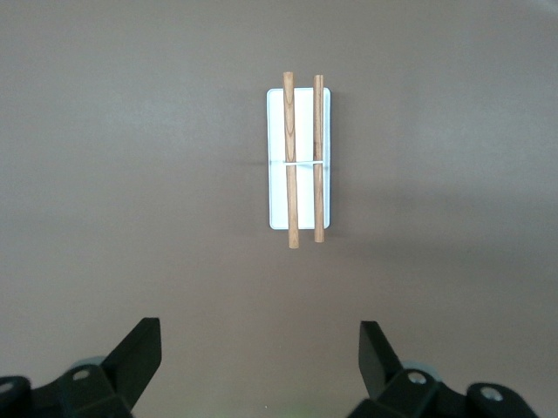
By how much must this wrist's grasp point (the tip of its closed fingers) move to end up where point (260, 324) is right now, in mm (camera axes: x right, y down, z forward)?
(-30, 150, 476)

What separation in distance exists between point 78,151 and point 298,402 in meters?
0.63

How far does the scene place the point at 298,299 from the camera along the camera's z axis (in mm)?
631

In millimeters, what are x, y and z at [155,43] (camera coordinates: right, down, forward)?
(-209, -281, 557)

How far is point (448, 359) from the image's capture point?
64.5cm

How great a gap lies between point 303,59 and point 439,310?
514 mm

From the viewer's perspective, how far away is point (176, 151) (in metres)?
0.59

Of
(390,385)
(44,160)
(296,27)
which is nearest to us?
(390,385)

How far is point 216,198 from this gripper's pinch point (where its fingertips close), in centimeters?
45.7

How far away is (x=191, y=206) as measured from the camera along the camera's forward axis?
1.981 ft

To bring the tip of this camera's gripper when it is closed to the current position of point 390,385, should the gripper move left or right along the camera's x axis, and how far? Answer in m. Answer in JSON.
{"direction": "right", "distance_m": 0.046}

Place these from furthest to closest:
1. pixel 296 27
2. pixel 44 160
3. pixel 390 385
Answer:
pixel 44 160
pixel 296 27
pixel 390 385

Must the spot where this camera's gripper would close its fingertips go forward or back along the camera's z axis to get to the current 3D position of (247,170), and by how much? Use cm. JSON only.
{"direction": "forward", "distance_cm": 42.7}

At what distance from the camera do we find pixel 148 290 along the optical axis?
2.073ft

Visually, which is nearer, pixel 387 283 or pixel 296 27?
pixel 296 27

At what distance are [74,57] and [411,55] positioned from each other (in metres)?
0.56

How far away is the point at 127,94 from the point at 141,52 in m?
0.07

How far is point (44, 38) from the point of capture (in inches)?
21.96

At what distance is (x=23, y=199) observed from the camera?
605 mm

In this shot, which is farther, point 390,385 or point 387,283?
point 387,283

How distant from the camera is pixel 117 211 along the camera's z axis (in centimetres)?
60.7

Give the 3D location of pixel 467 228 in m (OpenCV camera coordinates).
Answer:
(0.334, 0.028, 0.603)

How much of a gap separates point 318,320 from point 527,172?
0.46 metres

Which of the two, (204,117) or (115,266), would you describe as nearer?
(204,117)

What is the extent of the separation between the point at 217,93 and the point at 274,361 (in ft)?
1.66

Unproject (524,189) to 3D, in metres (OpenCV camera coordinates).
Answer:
(0.427, -0.041, 0.589)

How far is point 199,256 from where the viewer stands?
61.9 cm
